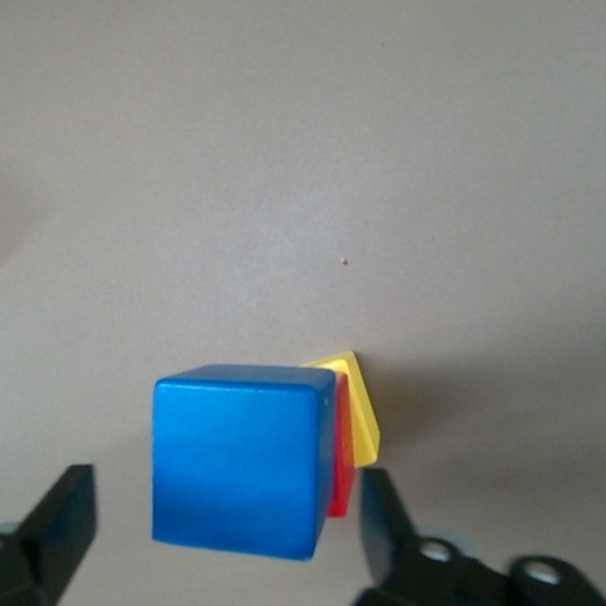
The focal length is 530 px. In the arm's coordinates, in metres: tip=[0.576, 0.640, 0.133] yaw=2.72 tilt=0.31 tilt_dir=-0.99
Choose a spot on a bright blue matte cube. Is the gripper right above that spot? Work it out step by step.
Bright blue matte cube: pixel (241, 433)
Spot straight below the gripper: (232, 488)
Gap right in the image ≈ 0.012 m
Gap up in the image ≈ 0.023 m
Image right, in the arm's axes = (cos(yaw), sin(yaw)) = (cos(2.72), sin(2.72)) = (-0.912, 0.409)
Image up, in the arm's axes = (-sin(yaw), cos(yaw)) = (-0.409, -0.912)
Move = gap right × image right + gap up × image up = 0.012 × (-0.912, 0.409) + 0.023 × (-0.409, -0.912) = (-0.020, -0.016) m
Target = tip + move = (0.576, 0.640) + (-0.020, -0.016) = (0.556, 0.624) m
Length of the move = √((-0.020)² + (-0.016)²) = 0.026 m
Lined up (within 0.02 m)? 0.026 ≥ 0.02, so no
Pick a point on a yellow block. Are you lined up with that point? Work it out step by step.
Yellow block: pixel (365, 437)
Spot straight below the gripper: (232, 488)
Gap right in the image ≈ 0.035 m
Gap up in the image ≈ 0.000 m
Image right, in the arm's axes = (cos(yaw), sin(yaw)) = (cos(2.72), sin(2.72)) = (-0.912, 0.409)
Image up, in the arm's axes = (-sin(yaw), cos(yaw)) = (-0.409, -0.912)
Move = gap right × image right + gap up × image up = 0.035 × (-0.912, 0.409) + 0.000 × (-0.409, -0.912) = (-0.032, 0.014) m
Target = tip + move = (0.576, 0.640) + (-0.032, 0.014) = (0.544, 0.654) m
Length of the move = √((-0.032)² + 0.014²) = 0.035 m
Lined up (within 0.02 m)? 0.035 ≥ 0.02, so no
